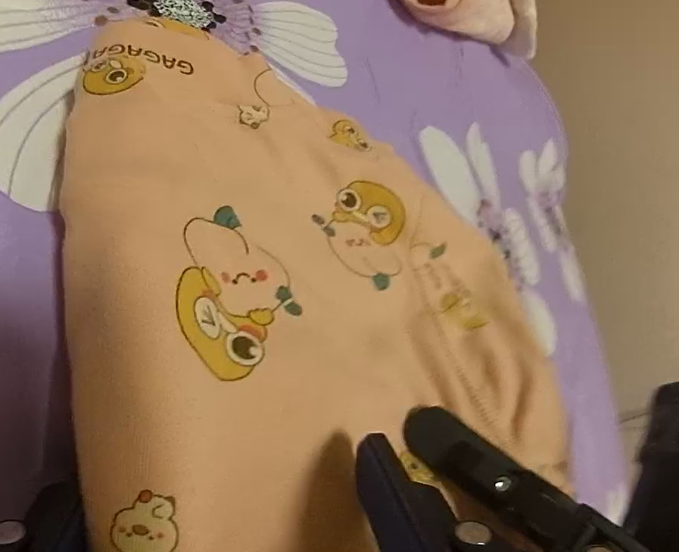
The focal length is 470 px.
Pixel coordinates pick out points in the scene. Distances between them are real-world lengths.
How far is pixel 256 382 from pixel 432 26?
407mm

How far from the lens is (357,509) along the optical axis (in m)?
0.112

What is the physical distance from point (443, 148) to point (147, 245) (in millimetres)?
289

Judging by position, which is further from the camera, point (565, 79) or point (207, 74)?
point (565, 79)

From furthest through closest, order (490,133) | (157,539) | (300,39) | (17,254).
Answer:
(490,133), (300,39), (17,254), (157,539)

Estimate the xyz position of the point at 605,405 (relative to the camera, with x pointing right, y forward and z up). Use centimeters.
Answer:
(36.2, 53.4, -15.6)

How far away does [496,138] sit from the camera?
476mm

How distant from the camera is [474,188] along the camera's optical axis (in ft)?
1.206

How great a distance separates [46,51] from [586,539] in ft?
0.769

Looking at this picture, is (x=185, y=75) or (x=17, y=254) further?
(x=185, y=75)

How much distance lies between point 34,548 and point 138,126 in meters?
0.108

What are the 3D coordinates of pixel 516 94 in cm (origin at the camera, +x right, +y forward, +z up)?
(24.1, 55.3, 23.9)

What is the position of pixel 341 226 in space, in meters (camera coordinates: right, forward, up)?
(0.001, 0.178, 0.019)

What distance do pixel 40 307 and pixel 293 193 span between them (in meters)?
0.093

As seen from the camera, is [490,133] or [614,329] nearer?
[490,133]

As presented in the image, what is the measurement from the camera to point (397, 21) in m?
0.358

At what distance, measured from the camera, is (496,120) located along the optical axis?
18.93 inches

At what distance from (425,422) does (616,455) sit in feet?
1.830

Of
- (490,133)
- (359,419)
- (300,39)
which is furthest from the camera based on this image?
(490,133)

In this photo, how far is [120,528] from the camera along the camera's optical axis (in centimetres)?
7.5

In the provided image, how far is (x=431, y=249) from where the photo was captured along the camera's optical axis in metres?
0.213

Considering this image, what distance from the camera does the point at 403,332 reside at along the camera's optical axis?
0.579 feet

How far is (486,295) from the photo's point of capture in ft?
0.744
